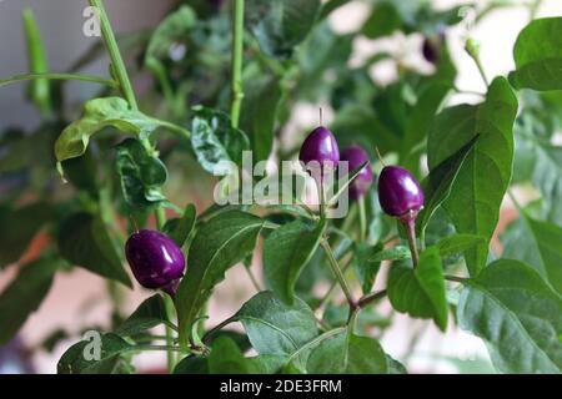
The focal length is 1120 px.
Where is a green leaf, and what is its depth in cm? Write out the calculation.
Pixel: (477, 165)
Opposite edges: (472, 274), (497, 77)
Span in pixels = √((497 - 472)² + (274 - 77)²) = 199 px
Actual span ≈ 5.9 cm
Depth = focal length · actual span / span in pixels = 1120 · 5.9 / 199 = 33.2 cm
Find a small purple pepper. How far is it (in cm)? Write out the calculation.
Pixel: (155, 261)
Opposite edges: (134, 233), (176, 287)
Span in pixels = √((176 - 134)² + (287 - 233)²) = 68 px
Actual span ≈ 1.9 cm
Depth = focal length · actual span / span in pixels = 1120 · 1.9 / 68 = 31.3 cm
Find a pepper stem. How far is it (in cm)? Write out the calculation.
Pixel: (411, 235)
Opposite edges: (409, 212), (415, 266)
Span in pixels = √((415 - 409)² + (266 - 212)²) = 54 px
Actual span ≈ 1.5 cm
Depth = focal length · actual span / span in pixels = 1120 · 1.5 / 54 = 31.1 cm
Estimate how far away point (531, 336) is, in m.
0.302
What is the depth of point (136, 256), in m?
0.315
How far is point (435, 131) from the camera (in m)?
0.355
